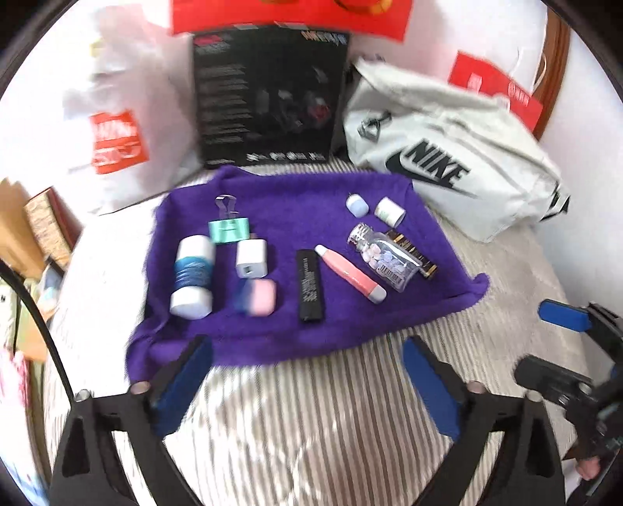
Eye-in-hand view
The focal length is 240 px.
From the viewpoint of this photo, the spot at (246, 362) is 18 cm away.
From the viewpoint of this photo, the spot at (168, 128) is 23 cm away.
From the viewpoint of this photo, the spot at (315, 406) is 18 cm away.
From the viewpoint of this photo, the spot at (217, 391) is 18 cm away.
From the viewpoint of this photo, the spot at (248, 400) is 18 cm away.
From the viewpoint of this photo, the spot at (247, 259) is 22 cm away.
